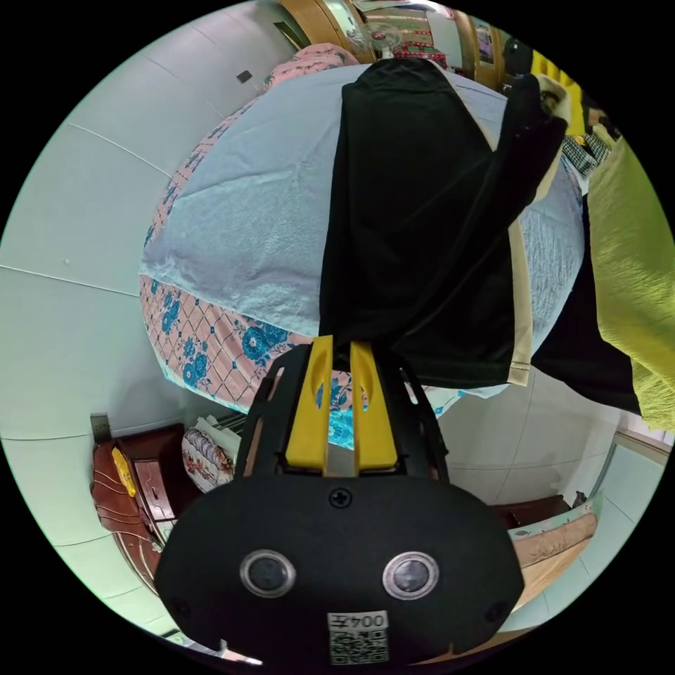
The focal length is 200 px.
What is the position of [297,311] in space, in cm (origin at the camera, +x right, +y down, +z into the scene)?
(-7.3, -5.7, 32.6)

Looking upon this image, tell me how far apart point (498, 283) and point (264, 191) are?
54.8 cm

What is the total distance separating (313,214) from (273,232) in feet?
0.304

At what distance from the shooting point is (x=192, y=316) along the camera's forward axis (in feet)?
1.475

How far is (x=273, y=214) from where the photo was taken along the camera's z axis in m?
0.375

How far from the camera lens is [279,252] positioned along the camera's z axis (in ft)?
1.178

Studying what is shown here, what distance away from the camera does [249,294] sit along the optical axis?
1.152ft

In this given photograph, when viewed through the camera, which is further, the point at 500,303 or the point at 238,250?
the point at 238,250

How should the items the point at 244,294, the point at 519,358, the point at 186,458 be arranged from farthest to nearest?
the point at 186,458
the point at 244,294
the point at 519,358

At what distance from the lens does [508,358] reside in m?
0.236

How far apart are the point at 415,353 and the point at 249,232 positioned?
0.435m

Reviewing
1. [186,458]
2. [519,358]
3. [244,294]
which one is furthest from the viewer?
[186,458]

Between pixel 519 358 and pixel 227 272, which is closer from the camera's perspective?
pixel 519 358

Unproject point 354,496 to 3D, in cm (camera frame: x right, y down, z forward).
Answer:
(0.4, 4.3, 4.7)

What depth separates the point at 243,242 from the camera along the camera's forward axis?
1.283 feet

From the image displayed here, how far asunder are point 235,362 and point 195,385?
0.603ft

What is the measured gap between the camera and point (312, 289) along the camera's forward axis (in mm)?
327

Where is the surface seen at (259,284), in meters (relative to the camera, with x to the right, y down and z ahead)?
(-0.156, -0.115, 0.351)

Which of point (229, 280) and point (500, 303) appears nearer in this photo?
point (500, 303)

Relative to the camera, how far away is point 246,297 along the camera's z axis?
1.156 feet

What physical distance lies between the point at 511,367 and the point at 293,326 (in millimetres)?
358

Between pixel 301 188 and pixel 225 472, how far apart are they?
1.259 meters

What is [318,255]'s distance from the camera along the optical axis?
1.100 feet
